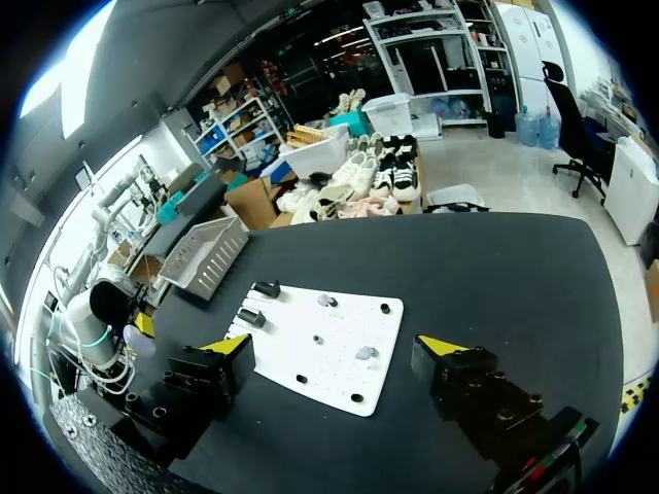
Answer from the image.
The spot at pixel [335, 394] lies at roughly 226 millimetres from the camera.
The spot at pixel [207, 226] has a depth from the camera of 653 millimetres.
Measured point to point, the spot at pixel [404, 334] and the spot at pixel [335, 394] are 114 millimetres apart.
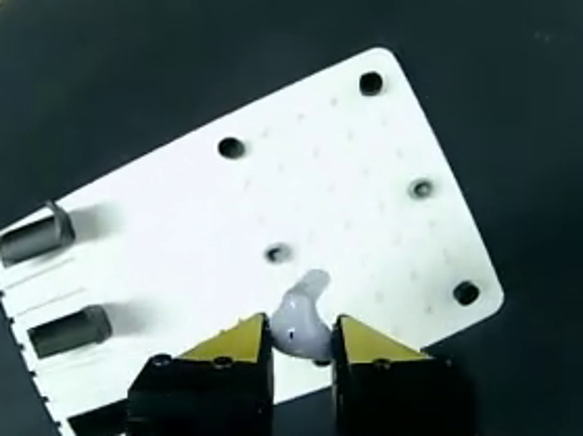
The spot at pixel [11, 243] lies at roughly 230 millimetres from the camera.
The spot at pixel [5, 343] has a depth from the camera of 272 millimetres.
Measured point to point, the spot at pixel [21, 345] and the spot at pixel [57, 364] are 37 millimetres apart.
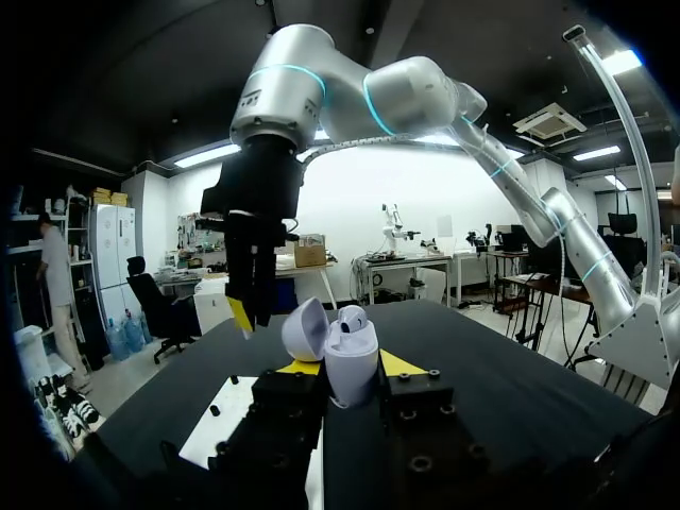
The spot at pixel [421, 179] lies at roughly 3133 millimetres from the camera.
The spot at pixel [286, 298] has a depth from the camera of 2726 millimetres.
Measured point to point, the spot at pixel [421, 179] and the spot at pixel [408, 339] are 3213 millimetres apart.
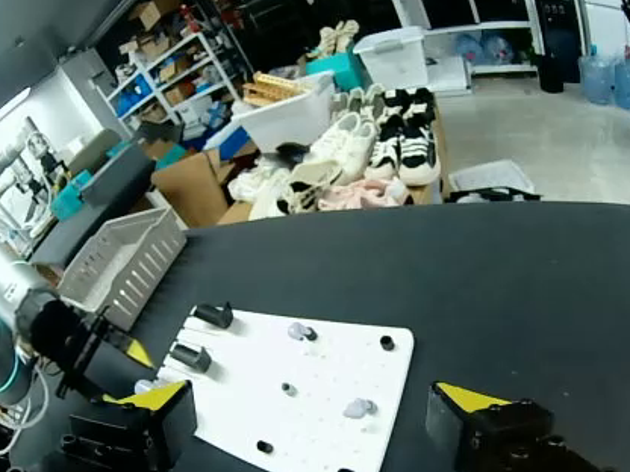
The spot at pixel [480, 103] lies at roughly 2148 millimetres from the camera.
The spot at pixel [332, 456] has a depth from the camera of 212 millimetres.
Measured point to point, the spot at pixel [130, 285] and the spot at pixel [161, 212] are 161 millimetres apart.
